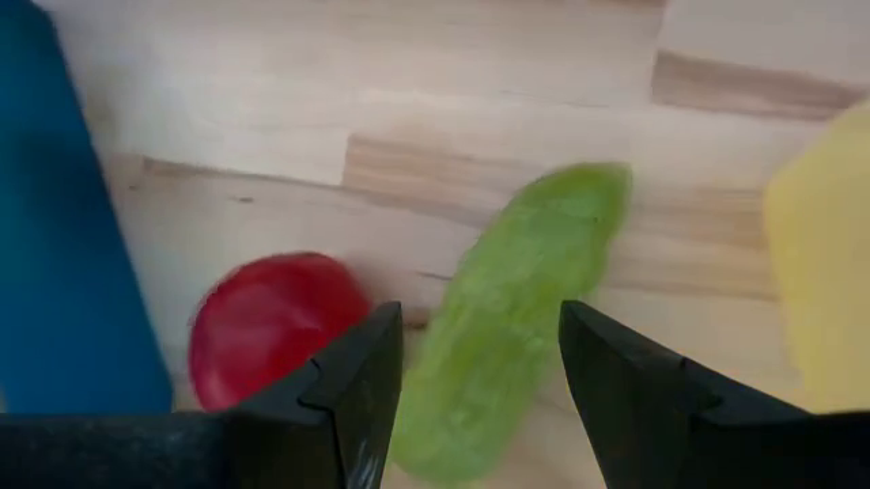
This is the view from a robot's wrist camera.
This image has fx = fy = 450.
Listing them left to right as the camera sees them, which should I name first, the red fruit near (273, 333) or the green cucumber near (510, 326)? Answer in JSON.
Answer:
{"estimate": "the red fruit"}
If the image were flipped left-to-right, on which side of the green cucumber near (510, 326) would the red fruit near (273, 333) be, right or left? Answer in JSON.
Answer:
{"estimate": "right"}
